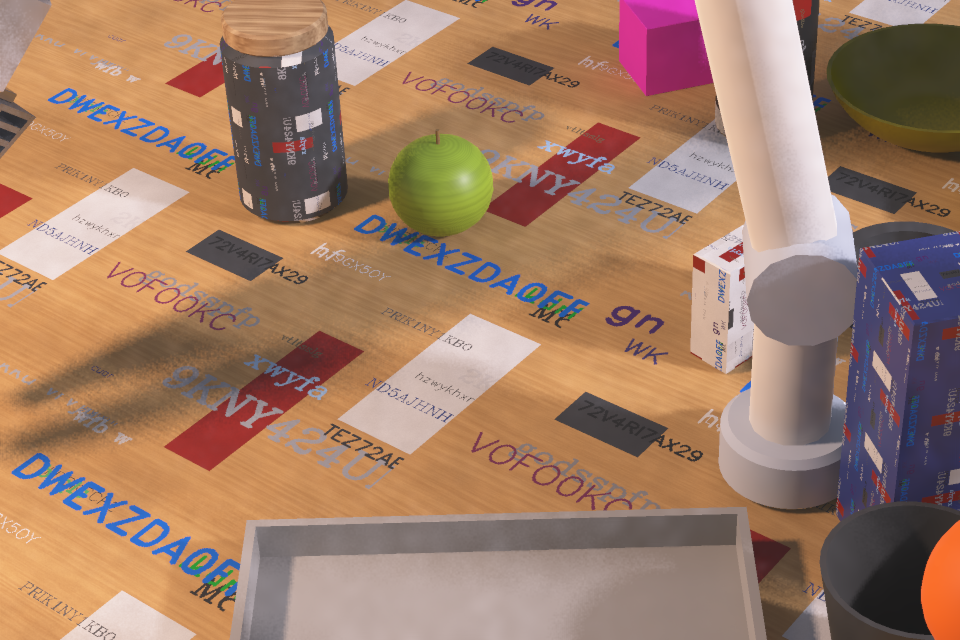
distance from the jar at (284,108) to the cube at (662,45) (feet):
1.0
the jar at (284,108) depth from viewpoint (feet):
4.1
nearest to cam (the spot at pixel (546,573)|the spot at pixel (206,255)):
spot at pixel (546,573)
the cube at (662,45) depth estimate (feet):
4.6
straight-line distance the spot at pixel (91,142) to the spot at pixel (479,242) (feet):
1.0
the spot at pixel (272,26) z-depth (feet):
4.1
